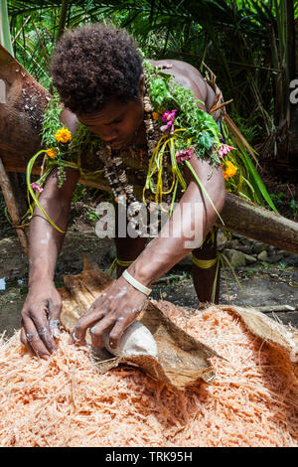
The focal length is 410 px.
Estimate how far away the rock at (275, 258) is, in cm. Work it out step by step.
Edges: (267, 258), (283, 258)
True size ≈ 15.1 cm
Apparent size = 283 - 267 = 16 px
Distance from the camera = focal length · true size / apparent size = 410 · 15.1 / 16 = 386.9 cm
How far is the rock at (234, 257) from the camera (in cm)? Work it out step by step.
Edges: (225, 255), (244, 255)
True size ≈ 19.3 cm
Apparent size = 244 - 225 = 19 px
Distance from the camera = focal length · true size / apparent size = 410 · 19.3 / 19 = 416.5 cm
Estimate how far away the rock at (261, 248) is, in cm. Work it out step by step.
Edges: (252, 247), (267, 247)
True size ≈ 15.9 cm
Apparent size = 267 - 252 = 15 px
Distance from the camera = focal length · true size / apparent size = 410 · 15.9 / 15 = 434.6 cm
